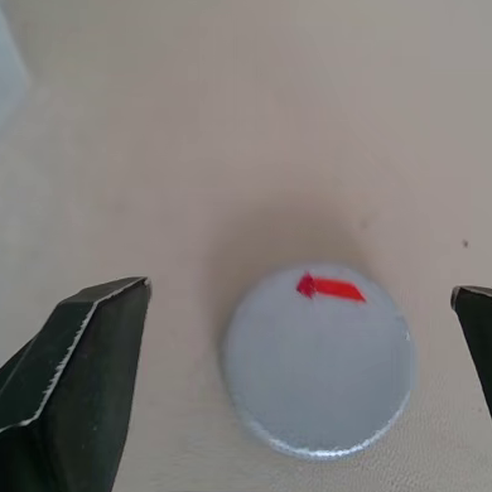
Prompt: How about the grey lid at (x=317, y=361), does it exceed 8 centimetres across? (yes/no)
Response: no

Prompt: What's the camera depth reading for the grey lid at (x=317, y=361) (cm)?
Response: 13.7

